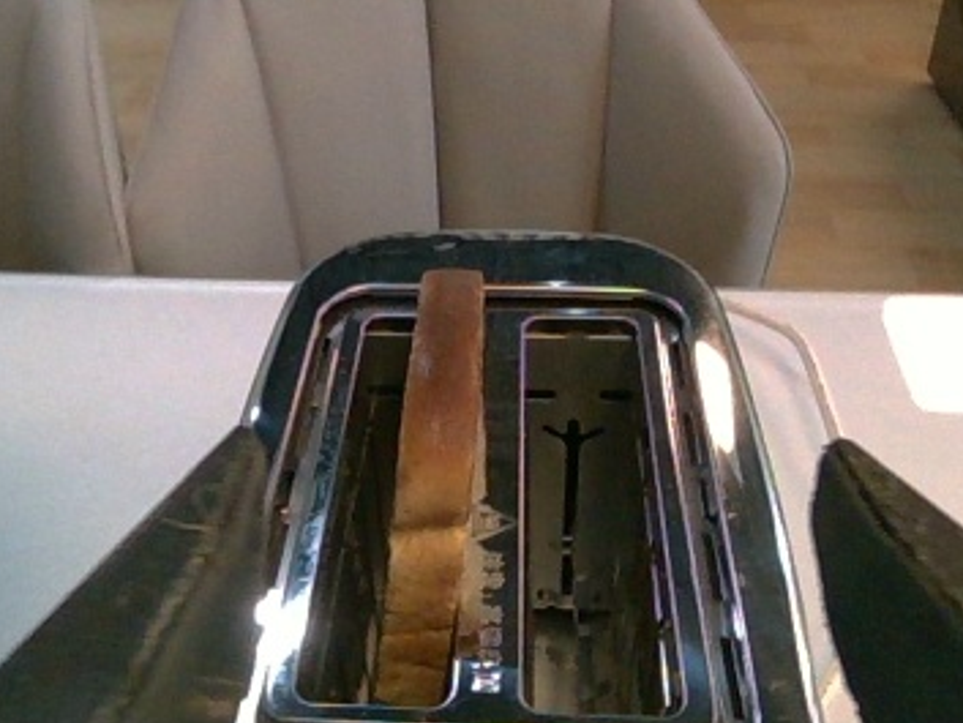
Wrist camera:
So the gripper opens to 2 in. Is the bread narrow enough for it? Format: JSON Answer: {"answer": true}
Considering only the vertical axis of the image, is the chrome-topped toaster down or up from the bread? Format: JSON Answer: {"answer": "down"}
